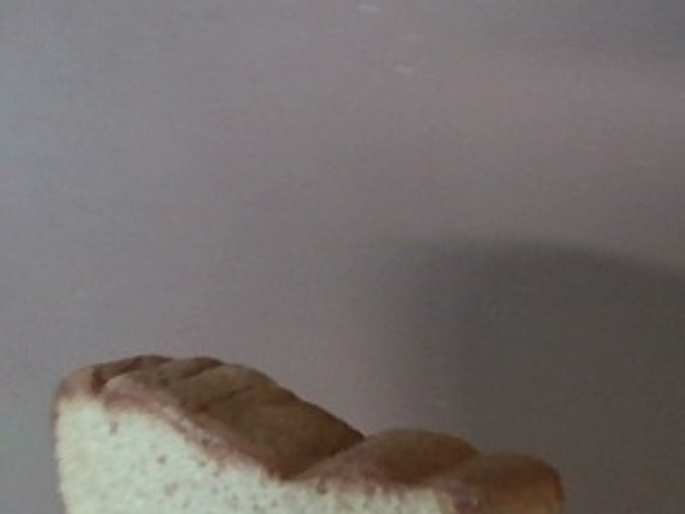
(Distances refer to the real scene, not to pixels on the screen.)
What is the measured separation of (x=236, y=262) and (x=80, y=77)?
115 mm

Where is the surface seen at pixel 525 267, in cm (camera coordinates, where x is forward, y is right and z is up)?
(32.8, 6.1, -0.3)

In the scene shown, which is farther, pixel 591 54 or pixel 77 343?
pixel 77 343

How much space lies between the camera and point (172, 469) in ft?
0.631

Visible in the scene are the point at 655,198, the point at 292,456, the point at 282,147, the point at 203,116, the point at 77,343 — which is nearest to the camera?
the point at 292,456

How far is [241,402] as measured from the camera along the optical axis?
19.5 centimetres

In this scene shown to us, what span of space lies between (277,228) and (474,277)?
9.9 cm

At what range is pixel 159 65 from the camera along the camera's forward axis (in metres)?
0.431

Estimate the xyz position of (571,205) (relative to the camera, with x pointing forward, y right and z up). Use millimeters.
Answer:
(308, 72, 16)

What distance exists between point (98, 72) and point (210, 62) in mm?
79

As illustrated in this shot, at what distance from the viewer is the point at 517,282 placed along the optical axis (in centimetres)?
33.3

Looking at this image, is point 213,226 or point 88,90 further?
point 88,90

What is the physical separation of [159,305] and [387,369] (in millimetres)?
142

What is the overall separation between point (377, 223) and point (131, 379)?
6.95 inches

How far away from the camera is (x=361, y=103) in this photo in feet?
1.172

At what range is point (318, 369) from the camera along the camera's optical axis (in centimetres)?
42.1

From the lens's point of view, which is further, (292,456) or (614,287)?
(614,287)

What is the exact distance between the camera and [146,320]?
1.641ft

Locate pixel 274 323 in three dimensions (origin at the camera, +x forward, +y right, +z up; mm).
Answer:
(431, -28, -29)

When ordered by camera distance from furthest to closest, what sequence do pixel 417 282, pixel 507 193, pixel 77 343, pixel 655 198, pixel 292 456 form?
pixel 77 343
pixel 417 282
pixel 507 193
pixel 655 198
pixel 292 456

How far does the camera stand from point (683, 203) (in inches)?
11.04

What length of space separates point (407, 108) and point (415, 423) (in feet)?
0.410

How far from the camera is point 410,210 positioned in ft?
1.172
